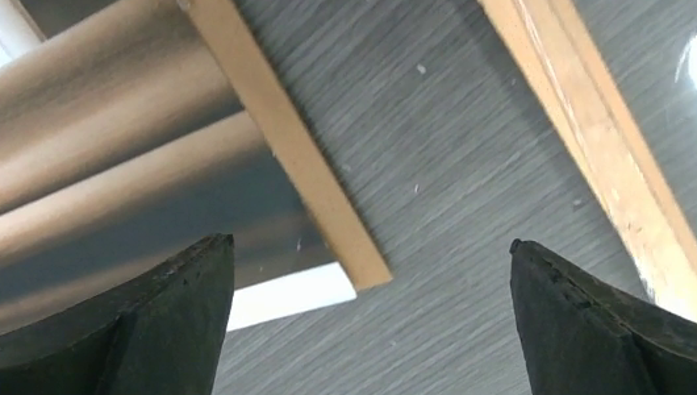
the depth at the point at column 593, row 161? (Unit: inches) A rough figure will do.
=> Around 7in.
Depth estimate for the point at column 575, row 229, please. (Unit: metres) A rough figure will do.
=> Around 0.19m.
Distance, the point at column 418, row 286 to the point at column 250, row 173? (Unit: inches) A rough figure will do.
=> Around 3in.
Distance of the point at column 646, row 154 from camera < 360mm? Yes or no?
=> Yes.
